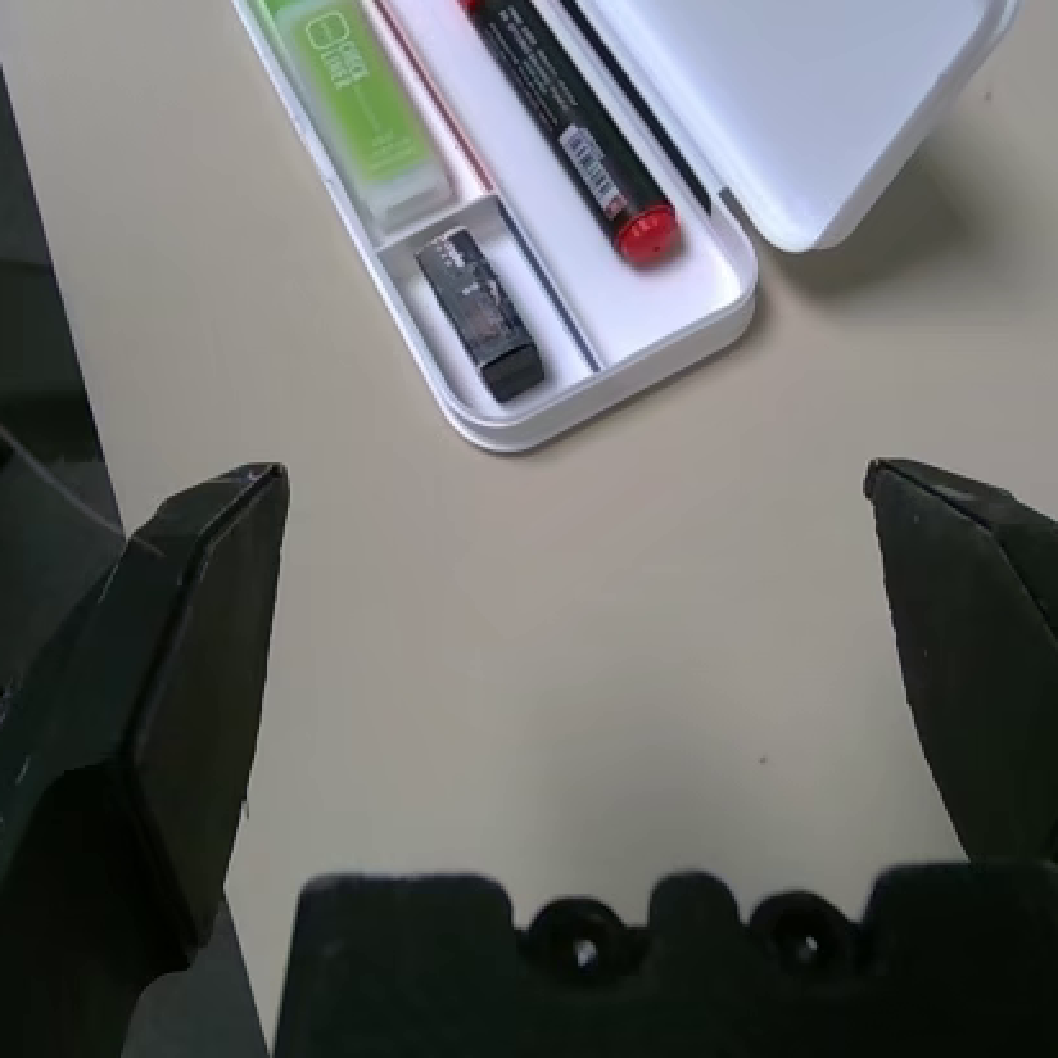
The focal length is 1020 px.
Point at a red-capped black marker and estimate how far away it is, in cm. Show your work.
Position in the image: (633, 209)
Edge pixels: (529, 109), (580, 75)
Size in the image = √((580 − 529)² + (109 − 75)²) = 61 px
Real size ≈ 1.6 cm
Distance from the camera = focal length × real size ÷ size in the image = 1020 × 1.6 ÷ 61 = 26.8 cm
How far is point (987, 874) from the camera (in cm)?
6.3
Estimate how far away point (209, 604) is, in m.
0.093
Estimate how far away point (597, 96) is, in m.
0.268
